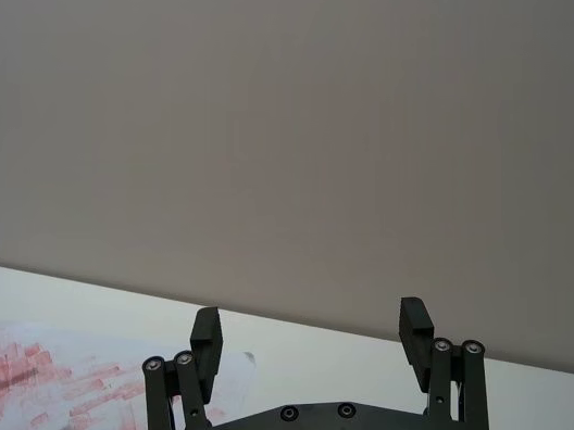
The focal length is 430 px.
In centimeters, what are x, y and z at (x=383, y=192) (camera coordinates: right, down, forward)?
(8.6, -2.0, 37.9)

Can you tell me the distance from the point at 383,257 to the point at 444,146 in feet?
0.40

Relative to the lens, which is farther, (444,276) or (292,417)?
(444,276)

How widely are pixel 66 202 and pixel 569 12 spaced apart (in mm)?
517

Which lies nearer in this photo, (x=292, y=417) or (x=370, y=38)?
(x=292, y=417)

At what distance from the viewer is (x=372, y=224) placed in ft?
1.30

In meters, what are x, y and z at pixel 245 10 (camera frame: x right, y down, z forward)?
(-0.034, -0.167, 0.345)

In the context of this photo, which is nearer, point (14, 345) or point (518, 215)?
point (518, 215)

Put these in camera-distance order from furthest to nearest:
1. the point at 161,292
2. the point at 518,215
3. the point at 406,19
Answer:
the point at 161,292 > the point at 518,215 > the point at 406,19

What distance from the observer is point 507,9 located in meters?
0.29

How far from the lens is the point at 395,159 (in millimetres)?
362

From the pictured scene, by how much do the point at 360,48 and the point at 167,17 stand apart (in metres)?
0.17

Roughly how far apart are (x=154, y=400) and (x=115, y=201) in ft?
1.29

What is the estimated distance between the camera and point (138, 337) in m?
0.44

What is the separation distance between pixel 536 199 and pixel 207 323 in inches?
11.76

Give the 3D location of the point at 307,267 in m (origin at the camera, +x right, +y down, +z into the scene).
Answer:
(0.021, 0.054, 0.442)

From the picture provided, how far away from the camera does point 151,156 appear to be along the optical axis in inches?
17.36

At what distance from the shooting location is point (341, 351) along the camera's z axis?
1.384ft

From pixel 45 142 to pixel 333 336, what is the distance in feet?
1.24

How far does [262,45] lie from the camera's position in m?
0.35

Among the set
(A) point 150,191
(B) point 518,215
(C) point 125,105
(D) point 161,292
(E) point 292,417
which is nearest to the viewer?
(E) point 292,417

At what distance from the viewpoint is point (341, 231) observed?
1.346 feet

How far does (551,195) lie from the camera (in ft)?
1.10
